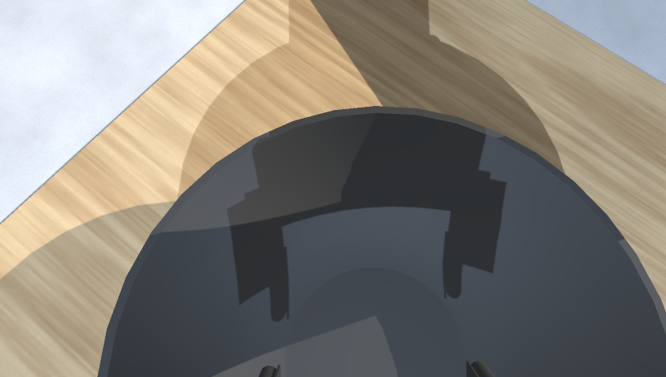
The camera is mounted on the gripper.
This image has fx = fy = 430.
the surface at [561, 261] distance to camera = 174 mm
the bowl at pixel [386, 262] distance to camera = 202 mm
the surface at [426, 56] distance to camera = 247 mm
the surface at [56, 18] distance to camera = 246 mm
